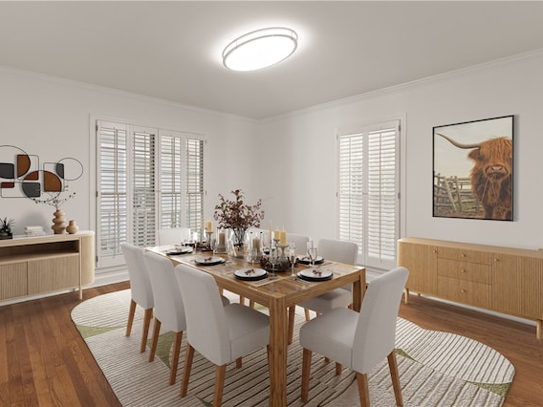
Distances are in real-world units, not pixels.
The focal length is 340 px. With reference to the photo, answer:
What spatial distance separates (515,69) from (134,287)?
428cm

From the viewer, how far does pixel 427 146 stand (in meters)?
4.12

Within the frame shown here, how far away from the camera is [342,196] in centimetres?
507

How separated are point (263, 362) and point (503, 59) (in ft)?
12.4

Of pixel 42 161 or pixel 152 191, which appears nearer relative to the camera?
pixel 42 161

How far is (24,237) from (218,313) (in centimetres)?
310

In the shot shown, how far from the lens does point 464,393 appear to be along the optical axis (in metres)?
2.26

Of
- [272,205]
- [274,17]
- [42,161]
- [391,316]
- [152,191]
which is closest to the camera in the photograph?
[391,316]

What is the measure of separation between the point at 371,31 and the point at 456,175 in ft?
6.44

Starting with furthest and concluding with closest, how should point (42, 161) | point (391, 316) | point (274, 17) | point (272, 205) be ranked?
point (272, 205)
point (42, 161)
point (274, 17)
point (391, 316)

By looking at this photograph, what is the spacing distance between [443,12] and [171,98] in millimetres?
3744

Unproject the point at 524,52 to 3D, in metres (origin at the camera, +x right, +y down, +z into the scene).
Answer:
(2.52, -1.51, 3.31)

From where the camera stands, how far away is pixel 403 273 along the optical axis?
1984 mm

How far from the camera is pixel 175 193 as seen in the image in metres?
5.38

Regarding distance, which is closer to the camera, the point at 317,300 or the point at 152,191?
the point at 317,300

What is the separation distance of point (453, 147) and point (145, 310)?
3655mm

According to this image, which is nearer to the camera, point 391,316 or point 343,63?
point 391,316

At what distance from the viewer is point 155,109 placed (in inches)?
202

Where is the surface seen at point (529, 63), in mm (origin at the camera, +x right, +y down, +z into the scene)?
(2595, -1409, 3346)

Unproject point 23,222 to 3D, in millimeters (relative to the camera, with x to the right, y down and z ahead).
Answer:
(-2961, 223, 4118)

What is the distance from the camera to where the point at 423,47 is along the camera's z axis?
10.6 feet

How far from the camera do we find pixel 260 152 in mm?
6534

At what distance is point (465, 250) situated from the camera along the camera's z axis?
11.3 ft
